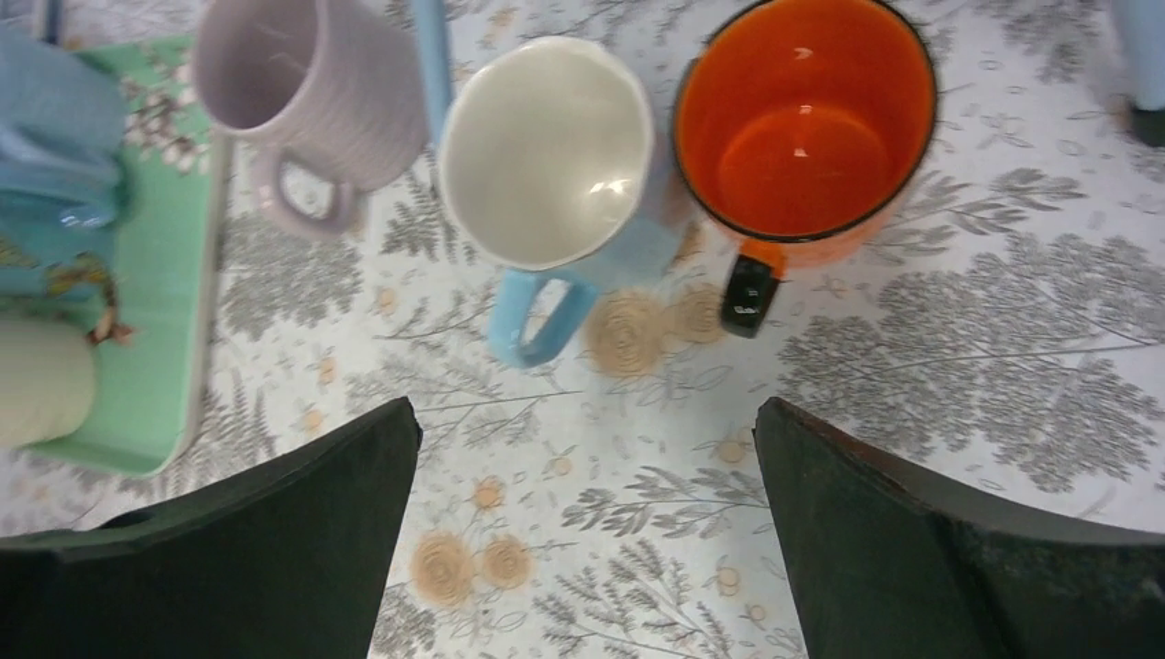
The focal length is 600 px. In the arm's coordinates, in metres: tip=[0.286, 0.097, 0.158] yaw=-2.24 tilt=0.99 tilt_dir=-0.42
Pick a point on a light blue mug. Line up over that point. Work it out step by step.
Light blue mug: pixel (559, 186)
Going straight down, the gripper lands at: (698, 392)
Error right in the image ≈ -0.057 m
Error up in the image ≈ 0.100 m
Image right, in the arm's axes = (cos(yaw), sin(yaw)) = (cos(-2.24), sin(-2.24)) = (-0.620, -0.784)
Image up, in the arm's axes = (-sin(yaw), cos(yaw)) = (0.784, -0.620)
Move = error right · image right + error up · image up = -0.057 · (-0.620, -0.784) + 0.100 · (0.784, -0.620) = (0.114, -0.017) m
Target = tip + move = (0.286, 0.097) + (0.114, -0.017) = (0.400, 0.080) m
Length of the move = √(0.114² + (-0.017)²) = 0.115 m
Lined up to begin with (within 0.02 m)? 0.115 ≥ 0.02, so no
